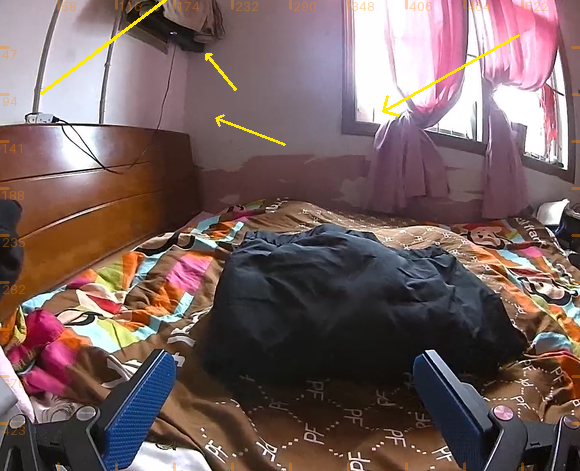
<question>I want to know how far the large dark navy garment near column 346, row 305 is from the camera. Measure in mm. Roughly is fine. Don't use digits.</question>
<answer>Three hundred ninety-four millimetres</answer>
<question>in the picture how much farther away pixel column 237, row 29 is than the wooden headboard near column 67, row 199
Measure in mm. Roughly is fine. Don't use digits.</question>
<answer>Seven hundred sixty millimetres</answer>
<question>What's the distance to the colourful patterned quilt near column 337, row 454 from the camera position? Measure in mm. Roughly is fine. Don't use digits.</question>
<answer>Two hundred fifty-four millimetres</answer>
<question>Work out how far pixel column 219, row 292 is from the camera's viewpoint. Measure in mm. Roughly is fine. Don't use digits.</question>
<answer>Four hundred thirty-nine millimetres</answer>
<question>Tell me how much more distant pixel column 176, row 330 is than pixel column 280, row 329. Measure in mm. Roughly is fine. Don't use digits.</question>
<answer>One hundred twenty-four millimetres</answer>
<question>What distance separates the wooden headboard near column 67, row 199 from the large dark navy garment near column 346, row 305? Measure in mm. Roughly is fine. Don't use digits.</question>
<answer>Eight hundred seventy-two millimetres</answer>
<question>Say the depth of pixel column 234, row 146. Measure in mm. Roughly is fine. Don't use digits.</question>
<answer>One thousand six hundred fifty-one millimetres</answer>
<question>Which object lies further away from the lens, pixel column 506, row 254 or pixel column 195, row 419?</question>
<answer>Pixel column 506, row 254</answer>
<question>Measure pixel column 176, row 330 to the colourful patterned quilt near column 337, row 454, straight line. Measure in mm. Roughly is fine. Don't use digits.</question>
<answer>Three hundred seventy-four millimetres</answer>
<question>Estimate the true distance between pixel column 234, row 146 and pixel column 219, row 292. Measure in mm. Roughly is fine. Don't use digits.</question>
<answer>One thousand three hundred eighty-four millimetres</answer>
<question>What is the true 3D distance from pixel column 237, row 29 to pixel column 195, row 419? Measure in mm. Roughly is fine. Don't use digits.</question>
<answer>One thousand nine hundred sixty-one millimetres</answer>
